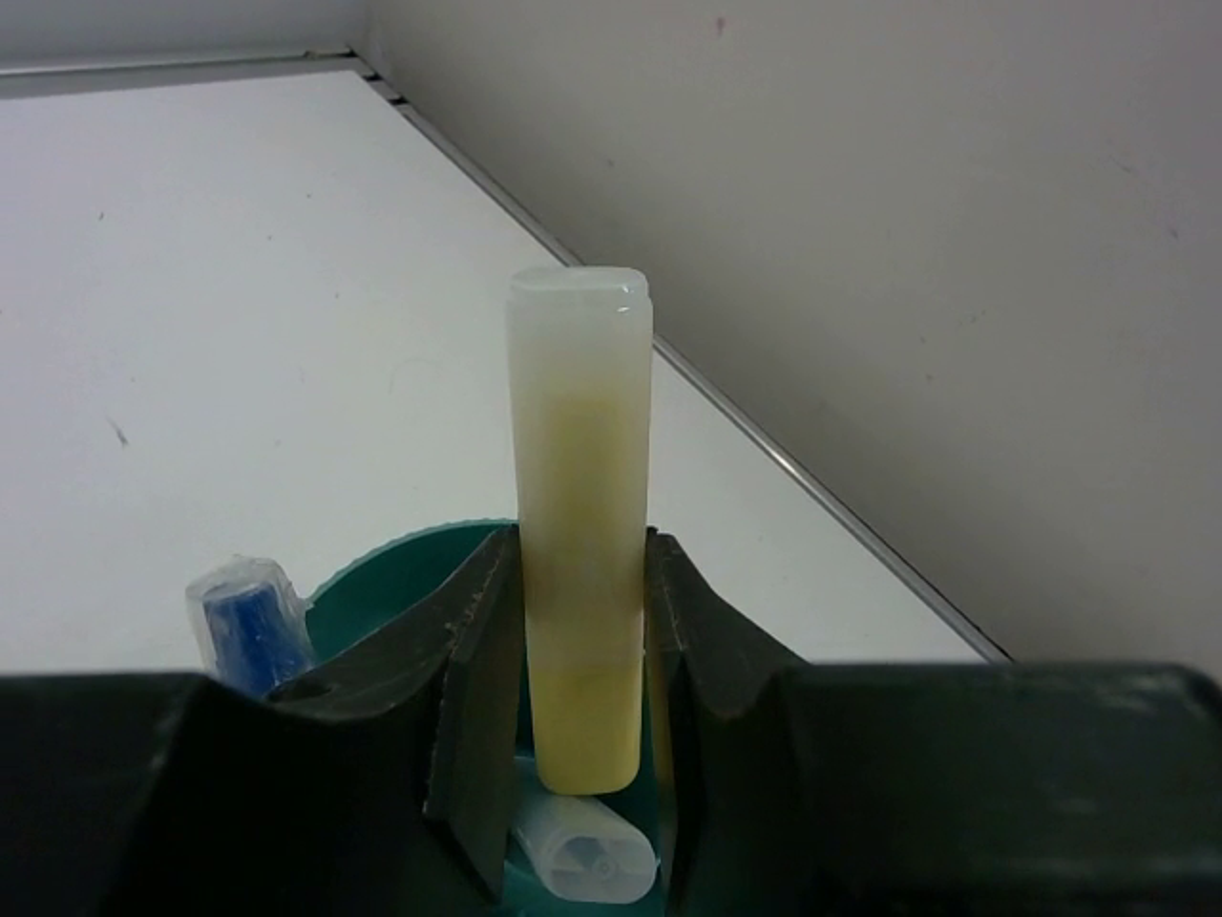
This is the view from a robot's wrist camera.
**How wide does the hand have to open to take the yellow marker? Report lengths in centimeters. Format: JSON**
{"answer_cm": 2.2}

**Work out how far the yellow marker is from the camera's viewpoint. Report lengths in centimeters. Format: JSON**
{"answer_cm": 11.8}

